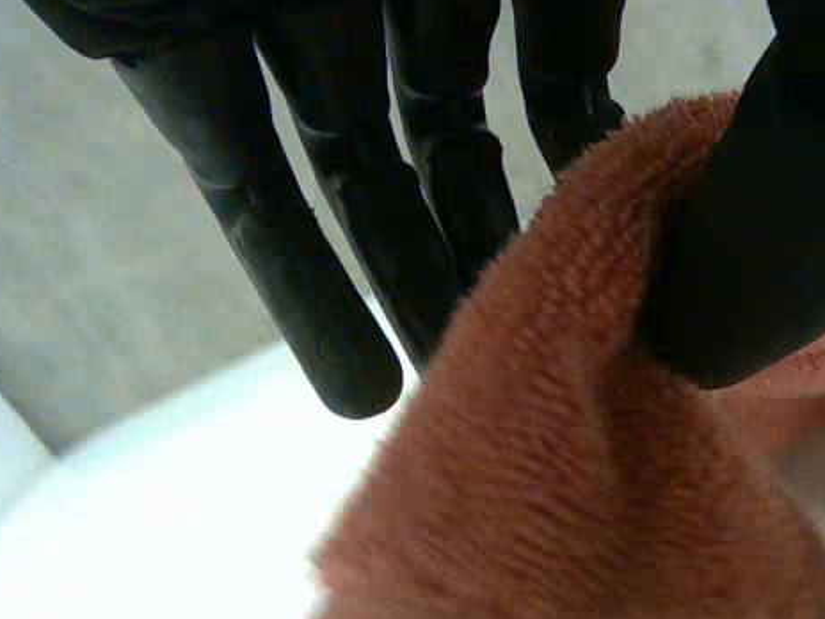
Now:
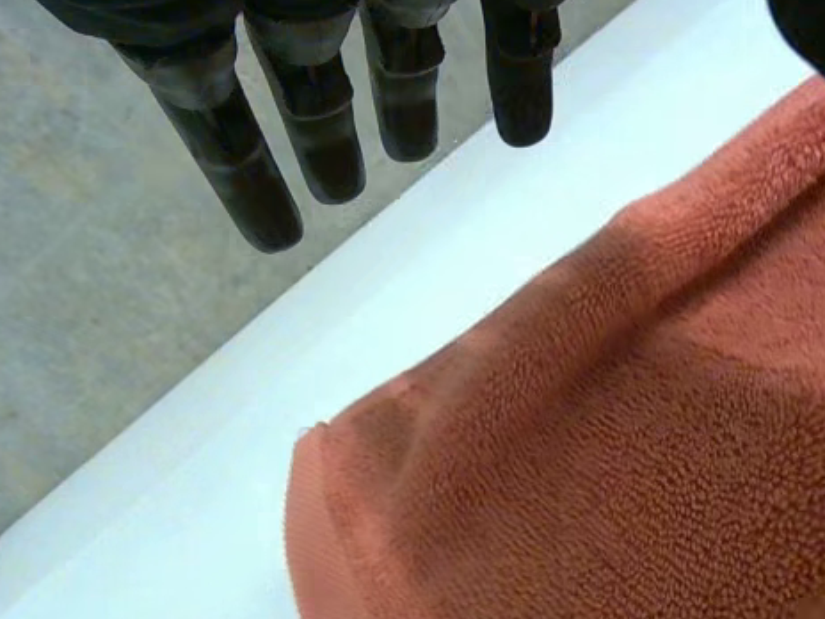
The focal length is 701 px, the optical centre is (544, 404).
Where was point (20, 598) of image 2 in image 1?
[94, 471]
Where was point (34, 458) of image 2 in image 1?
[134, 384]
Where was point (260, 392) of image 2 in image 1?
[287, 377]
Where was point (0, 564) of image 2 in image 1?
[90, 449]
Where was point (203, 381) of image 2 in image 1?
[260, 361]
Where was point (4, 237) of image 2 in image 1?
[161, 231]
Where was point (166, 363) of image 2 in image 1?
[240, 342]
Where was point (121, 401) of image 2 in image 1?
[203, 360]
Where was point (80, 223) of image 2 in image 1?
[212, 233]
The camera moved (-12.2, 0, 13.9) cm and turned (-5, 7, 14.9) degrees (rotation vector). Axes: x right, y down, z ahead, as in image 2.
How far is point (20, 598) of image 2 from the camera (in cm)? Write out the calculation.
In image 1: (94, 471)
Lens distortion: small
Without the rotation = (94, 471) rotated by (5, -7, -14.9) degrees = (-2, 547)
Disparity in y = 547 - 598 = -51 px
Pixels from centre = 547 - 404 = 143 px
Depth = (focal length * move down - pixels from centre * move ahead) / disparity = (701 * 0 - 143 * 13.9) / (-51) = (0 - 1987.7) / (-51) = -1987.7 / (-51) = 39.0 cm
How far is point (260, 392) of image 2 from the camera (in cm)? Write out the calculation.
In image 1: (287, 377)
Lens distortion: small
Without the rotation = (287, 377) rotated by (5, -7, -14.9) degrees = (178, 396)
Disparity in x = 178 - 260 = -82 px
Pixels from centre = 178 - 544 = -366 px
Depth = (focal length * move right - pixels from centre * move ahead) / disparity = (701 * (-12.2) - (-366) * 13.9) / (-82) = (-8552.2 - (-5087.4)) / (-82) = -3464.8 / (-82) = 42.3 cm
